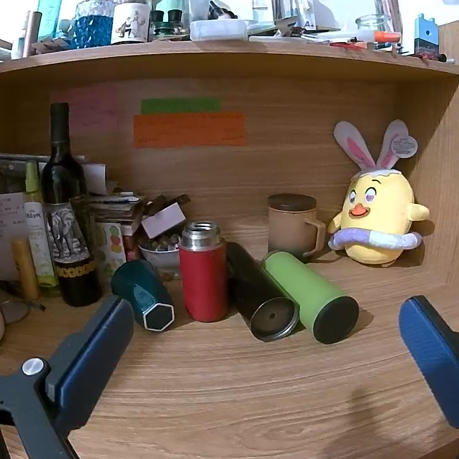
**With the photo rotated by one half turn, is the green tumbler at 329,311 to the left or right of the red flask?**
left

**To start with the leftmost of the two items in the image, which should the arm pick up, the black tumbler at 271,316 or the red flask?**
the red flask

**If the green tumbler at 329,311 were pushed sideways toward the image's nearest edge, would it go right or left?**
right

